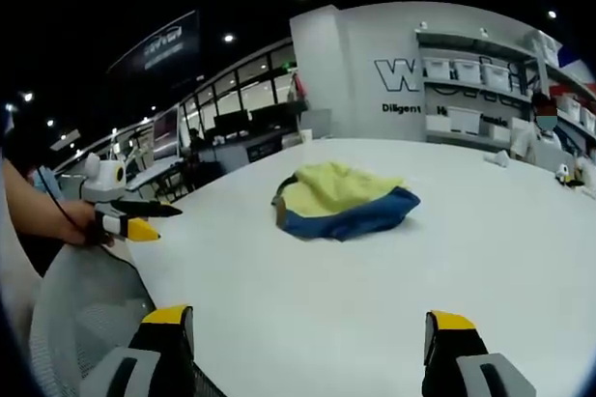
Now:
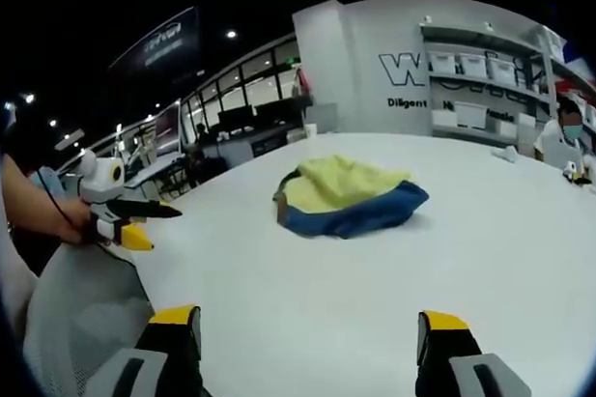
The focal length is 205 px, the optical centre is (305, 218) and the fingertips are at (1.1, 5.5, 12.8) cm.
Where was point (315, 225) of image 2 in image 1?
[312, 228]
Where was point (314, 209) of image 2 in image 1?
[311, 213]
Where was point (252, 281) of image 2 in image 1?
[253, 281]
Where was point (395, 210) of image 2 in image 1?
[388, 214]
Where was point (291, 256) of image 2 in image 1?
[290, 257]
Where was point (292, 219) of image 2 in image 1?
[290, 223]
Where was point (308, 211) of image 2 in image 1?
[306, 215]
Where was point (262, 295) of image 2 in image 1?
[263, 293]
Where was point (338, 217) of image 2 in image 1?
[335, 221]
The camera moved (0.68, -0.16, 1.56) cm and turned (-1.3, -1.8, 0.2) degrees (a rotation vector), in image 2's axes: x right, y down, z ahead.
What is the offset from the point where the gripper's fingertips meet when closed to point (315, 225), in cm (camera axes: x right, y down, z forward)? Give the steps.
In image 1: (312, 228)
Lens distortion: small
With the camera's turn undone = (312, 228) rotated by (1.3, 1.8, -0.2) degrees = (318, 223)
Parallax in x = 318 − 315 = 3 px, too small to triangulate
Estimated depth ≈ 31.6 cm
Right of the camera = (x − centre x) × depth / focal length = (315 − 305) × 31.6 / 205 = 1.5 cm
Down from the camera = (y − centre y) × depth / focal length = (225 − 218) × 31.6 / 205 = 1.1 cm
From the fingertips = (right, down, depth) − fingertips = (1.5, 1.1, 31.6) − (1.1, 5.5, 12.8) = (0.4, -4.4, 18.8) cm
Between the fingers? no
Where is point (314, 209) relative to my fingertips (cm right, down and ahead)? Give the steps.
In image 1: (311, 213)
Lens distortion: small
With the camera's turn undone = (311, 213) rotated by (1.3, 1.8, -0.2) degrees = (317, 208)
Parallax in x = 317 − 314 = 3 px, too small to triangulate
Estimated depth ≈ 37.6 cm
Right of the camera = (x − centre x) × depth / focal length = (314 − 305) × 37.6 / 205 = 1.7 cm
Down from the camera = (y − centre y) × depth / focal length = (209 − 218) × 37.6 / 205 = -1.7 cm
From the fingertips = (right, down, depth) − fingertips = (1.7, -1.7, 37.6) − (1.1, 5.5, 12.8) = (0.6, -7.2, 24.8) cm
Between the fingers? no
